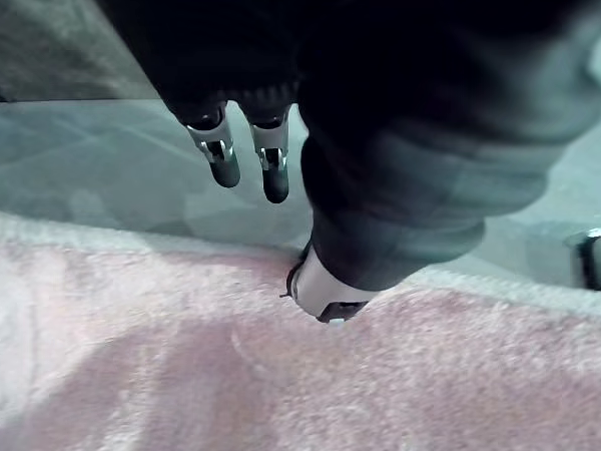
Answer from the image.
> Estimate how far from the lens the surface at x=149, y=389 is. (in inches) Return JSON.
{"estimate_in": 6}
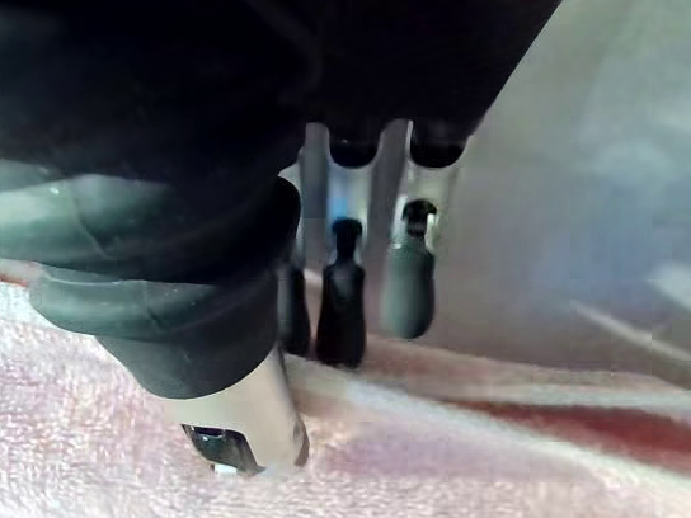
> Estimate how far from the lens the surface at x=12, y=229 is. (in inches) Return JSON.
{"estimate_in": 2}
